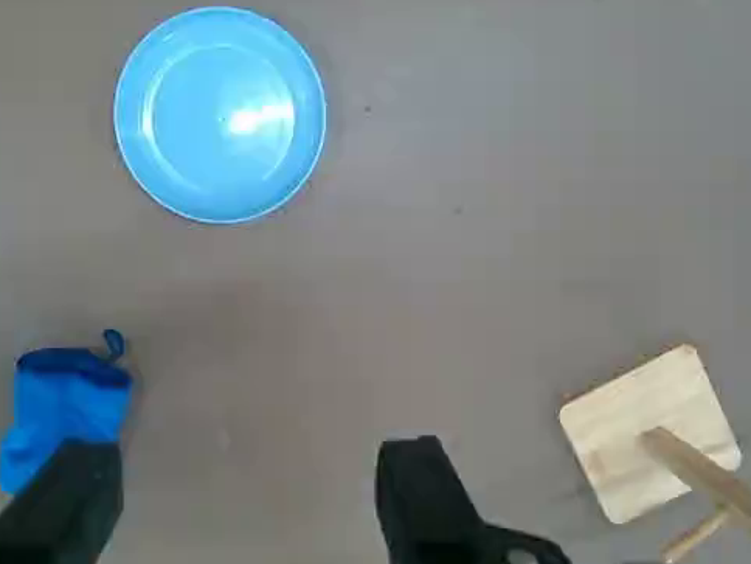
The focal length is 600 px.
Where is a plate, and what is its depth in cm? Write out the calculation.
Pixel: (221, 117)
Edges: (219, 6), (219, 222)
Apparent size = 222 - 6 = 216 px
Real size ≈ 19.8 cm
Depth = focal length × real size / apparent size = 600 × 19.8 / 216 = 55.0 cm
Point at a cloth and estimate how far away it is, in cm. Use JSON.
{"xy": [61, 403], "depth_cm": 59.0}
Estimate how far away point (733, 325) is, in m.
0.631
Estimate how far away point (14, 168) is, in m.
0.585
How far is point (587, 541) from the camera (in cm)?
67.4
